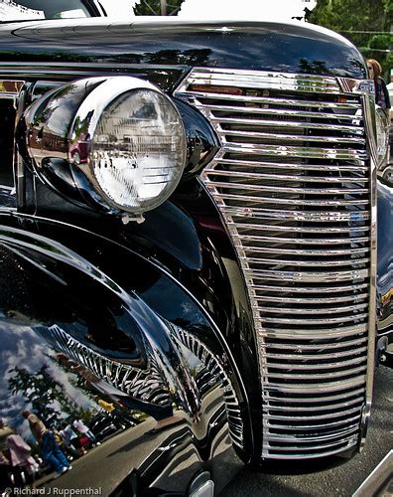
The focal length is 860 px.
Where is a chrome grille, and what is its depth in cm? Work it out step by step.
Position in the image: (297, 245)
Edge pixels: (273, 75), (329, 453)
Size in pixels = sqrt((329 - 273)^2 + (453 - 75)^2) = 382 px
Actual size ≈ 65.6 cm
Distance from the camera = focal length * actual size / size in pixels = 860 * 65.6 / 382 = 147.7 cm
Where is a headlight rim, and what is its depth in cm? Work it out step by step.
Position in the image: (98, 108)
Edge pixels: (112, 77), (115, 213)
Size in pixels = sqrt((115 - 112)^2 + (213 - 77)^2) = 136 px
Actual size ≈ 19.7 cm
Distance from the camera = focal length * actual size / size in pixels = 860 * 19.7 / 136 = 124.6 cm
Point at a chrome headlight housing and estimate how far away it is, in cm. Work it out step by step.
Position in the image: (108, 142)
Edge pixels: (25, 120), (184, 164)
Size in pixels = sqrt((184 - 25)^2 + (164 - 120)^2) = 165 px
Actual size ≈ 24.4 cm
Distance from the camera = focal length * actual size / size in pixels = 860 * 24.4 / 165 = 127.2 cm
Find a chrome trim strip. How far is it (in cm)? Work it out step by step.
Position in the image: (374, 271)
Edge pixels: (362, 447), (371, 101)
Size in pixels = sqrt((371 - 362)^2 + (447 - 101)^2) = 346 px
Actual size ≈ 60.6 cm
Distance from the camera = focal length * actual size / size in pixels = 860 * 60.6 / 346 = 150.6 cm
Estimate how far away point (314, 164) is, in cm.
145.6
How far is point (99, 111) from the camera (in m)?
1.226
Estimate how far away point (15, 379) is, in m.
1.097
